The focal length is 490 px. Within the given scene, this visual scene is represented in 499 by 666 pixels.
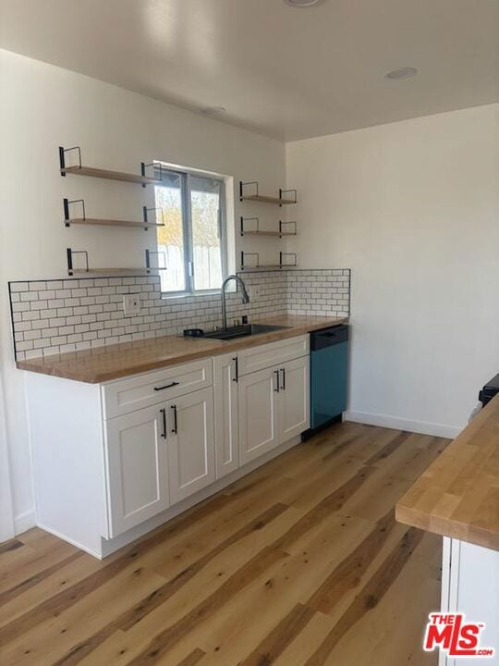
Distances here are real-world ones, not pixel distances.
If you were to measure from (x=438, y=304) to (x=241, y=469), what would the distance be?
75.9 inches

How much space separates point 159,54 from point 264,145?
70.2 inches

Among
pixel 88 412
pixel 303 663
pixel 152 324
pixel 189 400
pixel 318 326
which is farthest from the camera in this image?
pixel 318 326

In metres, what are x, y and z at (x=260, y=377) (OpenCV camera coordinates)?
(0.07, 0.30, 3.25)

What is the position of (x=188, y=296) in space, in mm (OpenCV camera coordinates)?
(-432, -261, 3498)

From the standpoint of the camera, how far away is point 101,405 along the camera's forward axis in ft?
7.30

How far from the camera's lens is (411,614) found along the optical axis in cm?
196

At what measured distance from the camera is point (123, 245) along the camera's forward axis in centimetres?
298

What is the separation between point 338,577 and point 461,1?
2506 millimetres

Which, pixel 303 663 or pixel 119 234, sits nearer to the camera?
pixel 303 663

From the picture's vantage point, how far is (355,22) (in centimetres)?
216

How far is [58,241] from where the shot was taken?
266 cm

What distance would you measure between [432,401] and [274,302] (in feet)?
5.11

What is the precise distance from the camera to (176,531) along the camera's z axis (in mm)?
2617

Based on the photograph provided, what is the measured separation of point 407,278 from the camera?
152 inches

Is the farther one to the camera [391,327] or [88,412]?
[391,327]

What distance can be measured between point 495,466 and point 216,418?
185 cm

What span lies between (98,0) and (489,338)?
10.4 feet

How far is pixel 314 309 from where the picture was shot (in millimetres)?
4414

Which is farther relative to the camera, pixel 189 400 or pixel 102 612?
pixel 189 400

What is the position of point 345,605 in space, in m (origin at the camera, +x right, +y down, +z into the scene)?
(0.39, 1.12, 2.02)

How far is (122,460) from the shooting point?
2.34 metres

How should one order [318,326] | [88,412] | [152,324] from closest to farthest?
[88,412] → [152,324] → [318,326]
